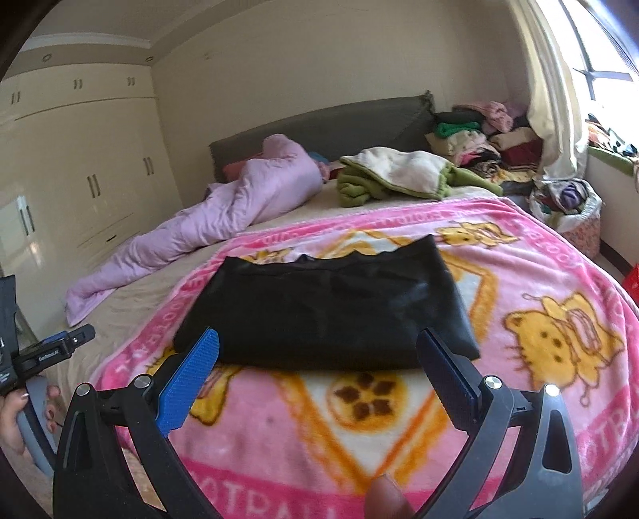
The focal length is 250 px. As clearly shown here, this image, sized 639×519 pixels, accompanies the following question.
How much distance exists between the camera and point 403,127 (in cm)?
175.9

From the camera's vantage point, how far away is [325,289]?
15.54 inches

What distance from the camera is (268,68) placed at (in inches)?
73.16

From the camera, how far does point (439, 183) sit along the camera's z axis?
34.18 inches

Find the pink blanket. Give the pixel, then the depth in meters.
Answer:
(519, 256), 0.385 meters

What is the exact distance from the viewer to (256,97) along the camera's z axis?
2.02m

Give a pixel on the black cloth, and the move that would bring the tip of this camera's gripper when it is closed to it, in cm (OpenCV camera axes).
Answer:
(328, 308), offset (1.4, 3.1, 22.7)

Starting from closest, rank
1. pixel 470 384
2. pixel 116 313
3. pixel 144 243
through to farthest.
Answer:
pixel 470 384 → pixel 116 313 → pixel 144 243

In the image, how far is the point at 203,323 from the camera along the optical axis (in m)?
0.38

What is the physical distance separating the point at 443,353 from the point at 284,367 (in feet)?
0.87

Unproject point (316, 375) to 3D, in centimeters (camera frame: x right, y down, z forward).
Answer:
(-0.1, 14.4, 29.0)

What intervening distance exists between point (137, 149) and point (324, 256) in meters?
2.72

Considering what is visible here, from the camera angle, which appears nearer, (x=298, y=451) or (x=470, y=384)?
(x=470, y=384)

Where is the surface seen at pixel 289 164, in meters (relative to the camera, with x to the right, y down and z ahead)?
(-0.141, -0.486, 1.151)

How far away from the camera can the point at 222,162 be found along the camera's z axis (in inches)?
86.17

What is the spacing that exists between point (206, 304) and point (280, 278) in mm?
149

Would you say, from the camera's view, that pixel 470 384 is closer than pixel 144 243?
Yes

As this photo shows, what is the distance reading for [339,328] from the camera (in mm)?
313

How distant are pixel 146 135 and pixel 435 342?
3.21m
